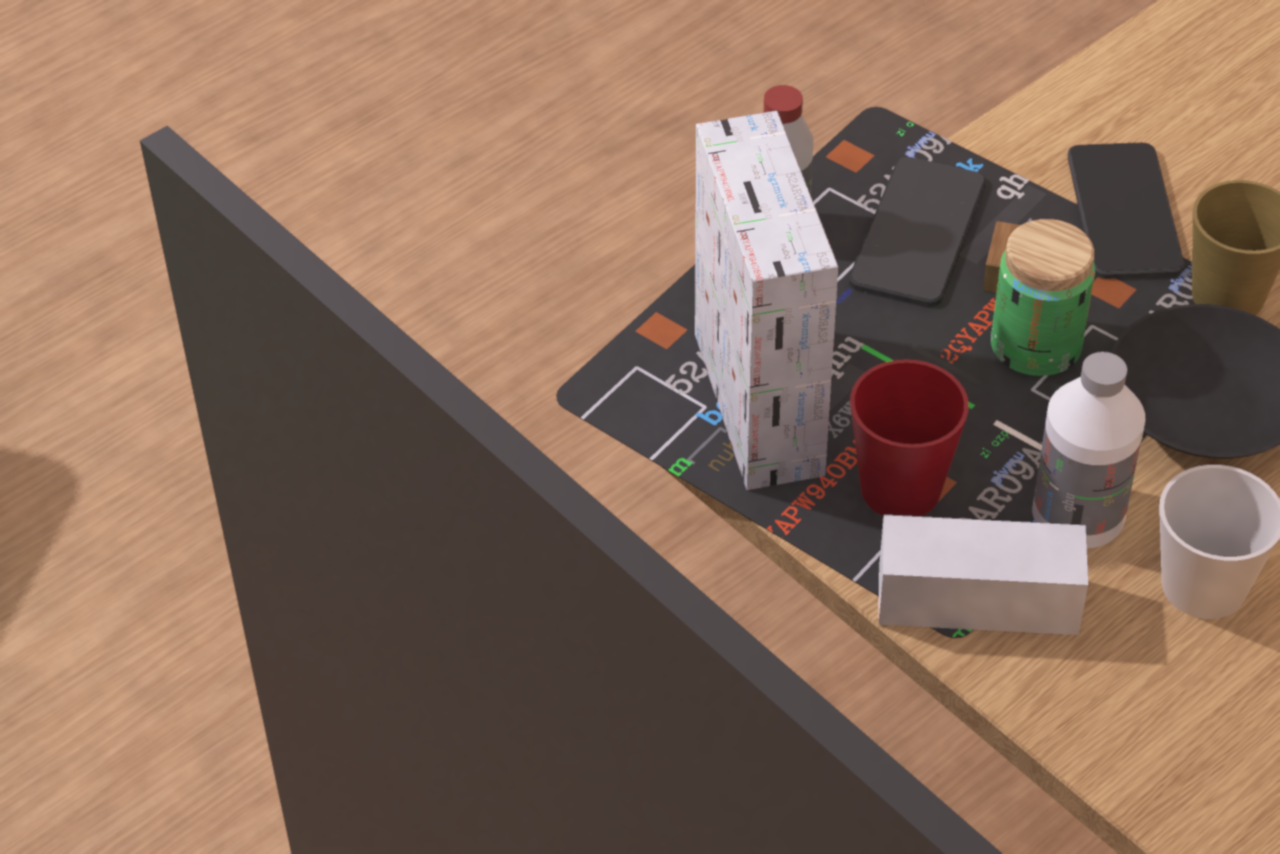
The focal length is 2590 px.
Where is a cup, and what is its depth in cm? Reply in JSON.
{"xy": [1215, 527], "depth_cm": 184.6}
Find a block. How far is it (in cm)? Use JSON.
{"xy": [982, 575], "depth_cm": 178.2}
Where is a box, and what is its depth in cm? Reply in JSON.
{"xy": [763, 298], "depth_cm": 175.9}
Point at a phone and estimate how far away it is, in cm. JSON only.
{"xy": [1125, 210], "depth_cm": 208.8}
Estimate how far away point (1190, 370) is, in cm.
197.7
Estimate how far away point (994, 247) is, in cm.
203.0
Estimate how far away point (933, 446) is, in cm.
181.3
